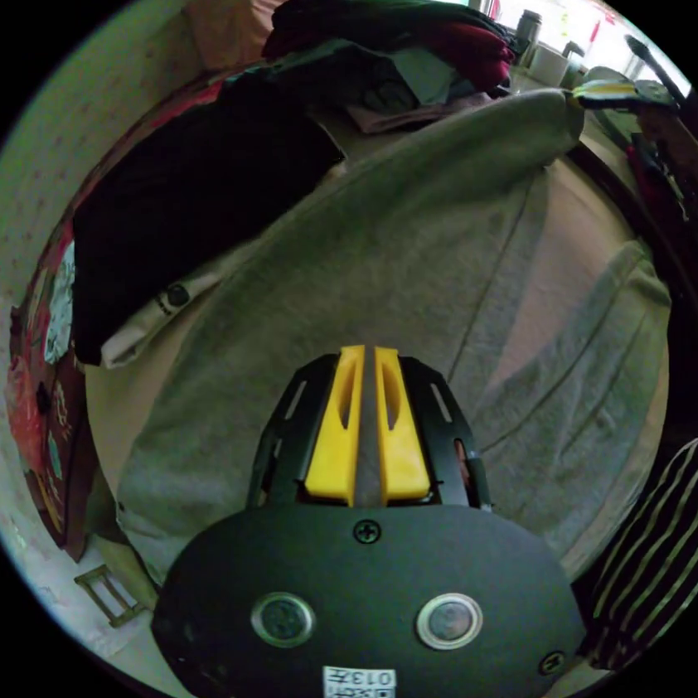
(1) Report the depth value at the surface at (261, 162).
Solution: Approx. 151mm.
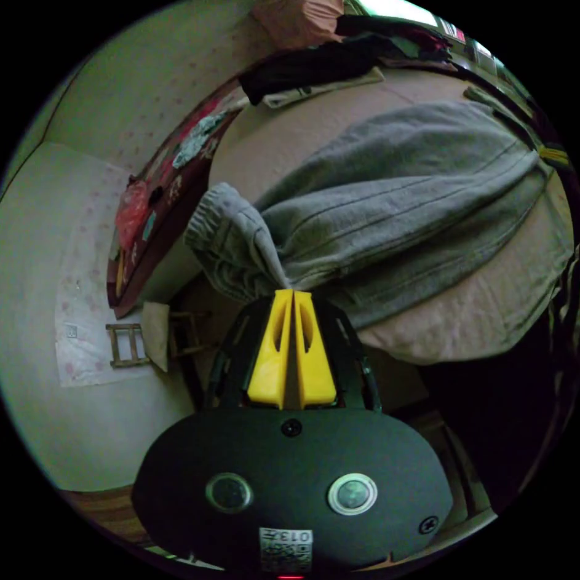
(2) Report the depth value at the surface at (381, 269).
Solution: Approx. 174mm.
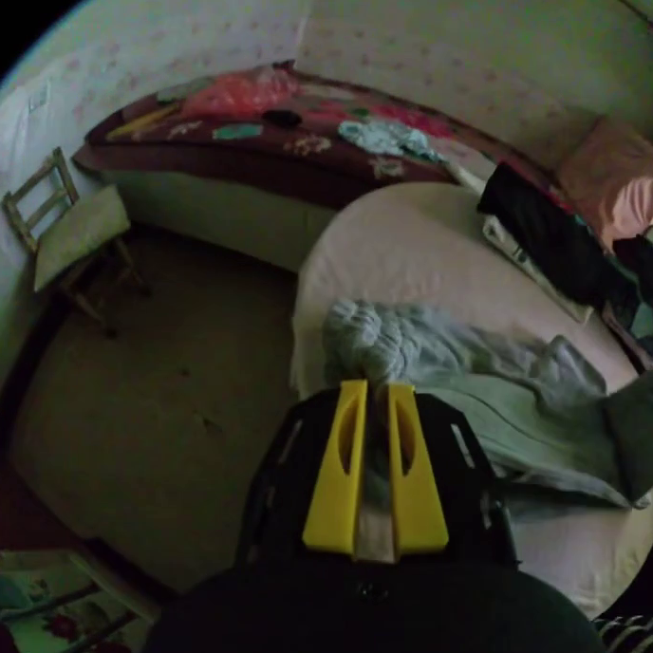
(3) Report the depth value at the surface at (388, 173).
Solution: Approx. 698mm.
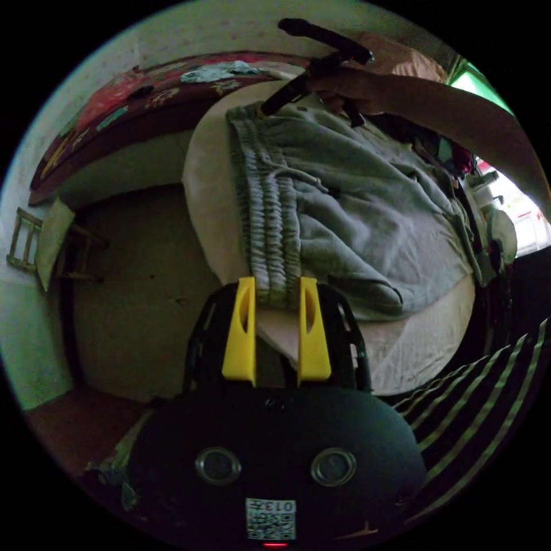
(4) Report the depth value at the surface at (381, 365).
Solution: Approx. 201mm.
